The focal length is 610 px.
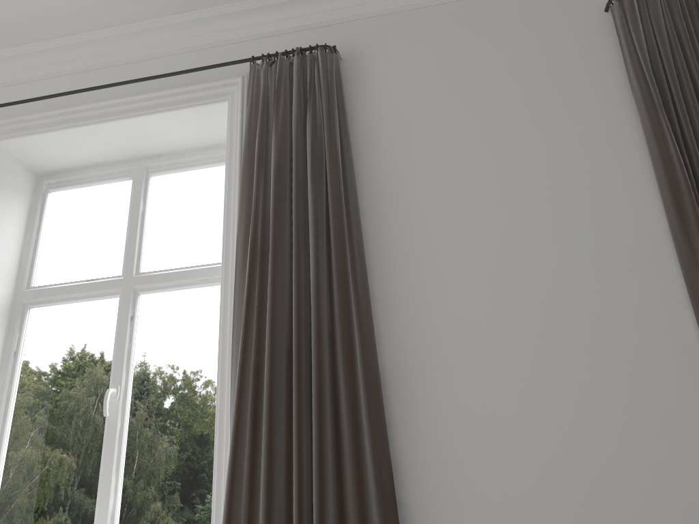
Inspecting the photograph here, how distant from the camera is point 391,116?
7.67ft

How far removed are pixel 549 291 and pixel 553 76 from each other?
2.82 ft

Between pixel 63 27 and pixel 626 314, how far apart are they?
8.49 feet

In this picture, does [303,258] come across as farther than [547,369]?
Yes

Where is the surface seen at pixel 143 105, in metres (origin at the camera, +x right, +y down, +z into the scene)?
(-0.90, -0.68, 2.64)

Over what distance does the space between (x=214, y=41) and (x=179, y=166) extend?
0.60m

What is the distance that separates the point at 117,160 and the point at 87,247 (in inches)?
17.6

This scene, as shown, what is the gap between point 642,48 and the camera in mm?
2132

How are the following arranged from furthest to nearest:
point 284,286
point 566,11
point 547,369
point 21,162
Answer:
1. point 21,162
2. point 566,11
3. point 284,286
4. point 547,369

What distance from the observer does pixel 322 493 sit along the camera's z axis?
1668 millimetres

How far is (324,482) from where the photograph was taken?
1.68 m

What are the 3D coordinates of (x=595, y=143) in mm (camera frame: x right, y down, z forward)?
(863, -416, 2124)

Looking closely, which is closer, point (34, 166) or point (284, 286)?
point (284, 286)

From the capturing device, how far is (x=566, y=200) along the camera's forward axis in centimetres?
206

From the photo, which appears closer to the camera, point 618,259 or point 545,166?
point 618,259

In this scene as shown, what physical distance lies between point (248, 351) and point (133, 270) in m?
1.02

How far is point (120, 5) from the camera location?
8.53 feet

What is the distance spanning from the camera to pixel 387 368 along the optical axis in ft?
6.41

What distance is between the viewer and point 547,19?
7.79 ft

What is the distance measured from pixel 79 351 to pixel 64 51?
1.37 metres

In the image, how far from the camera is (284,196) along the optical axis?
2.14m

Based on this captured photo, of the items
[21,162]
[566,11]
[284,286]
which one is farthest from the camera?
[21,162]

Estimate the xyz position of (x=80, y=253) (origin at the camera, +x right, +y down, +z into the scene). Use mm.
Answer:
(-1247, -40, 2810)
